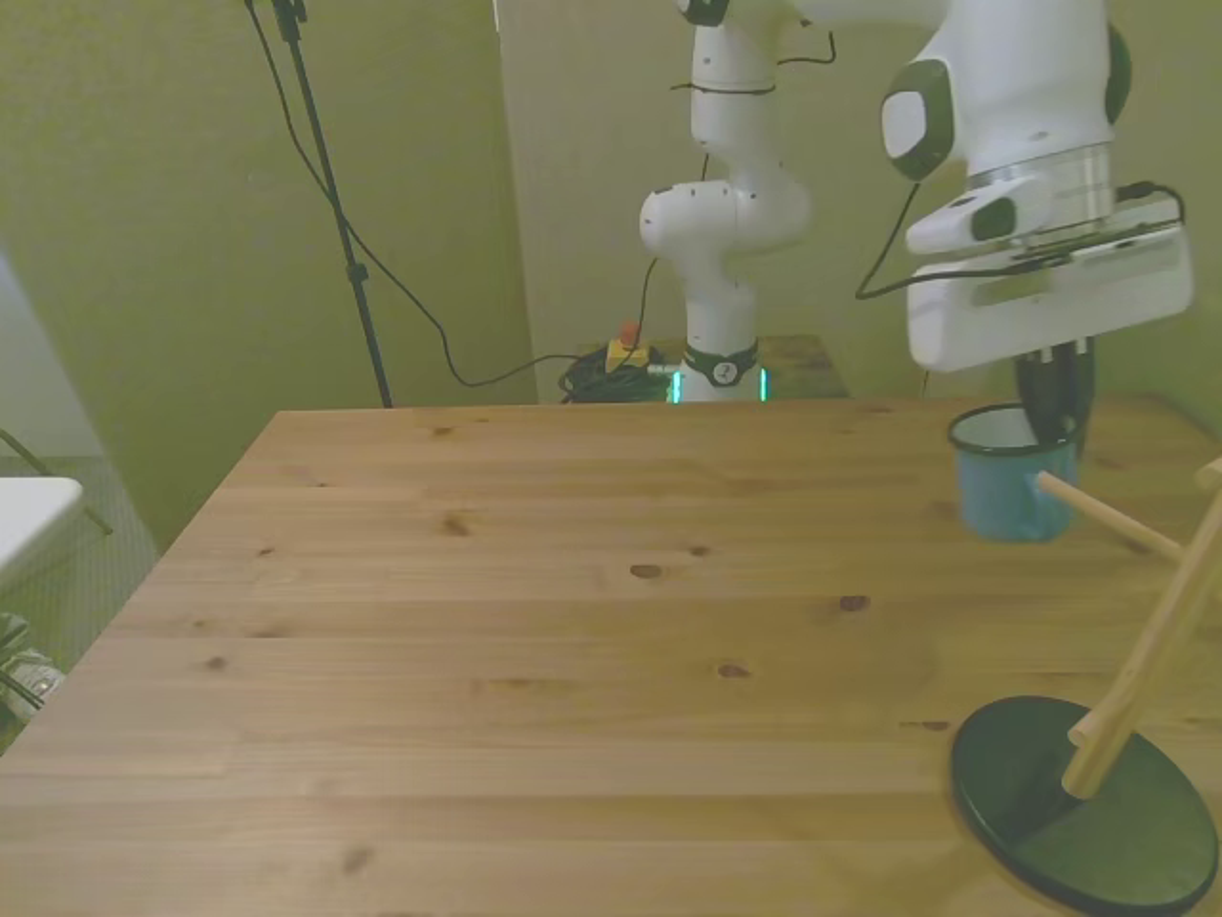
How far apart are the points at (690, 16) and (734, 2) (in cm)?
5.0
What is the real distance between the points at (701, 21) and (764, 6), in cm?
7.0
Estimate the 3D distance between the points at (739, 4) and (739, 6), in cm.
0.3
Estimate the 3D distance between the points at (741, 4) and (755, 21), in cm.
3.9
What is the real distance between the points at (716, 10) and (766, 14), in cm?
6.0
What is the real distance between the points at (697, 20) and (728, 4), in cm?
3.8
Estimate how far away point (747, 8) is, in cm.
83.2
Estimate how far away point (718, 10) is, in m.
0.828
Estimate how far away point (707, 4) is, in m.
0.821
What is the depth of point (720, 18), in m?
0.842
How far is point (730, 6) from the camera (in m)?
0.826
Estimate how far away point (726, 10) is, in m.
0.831
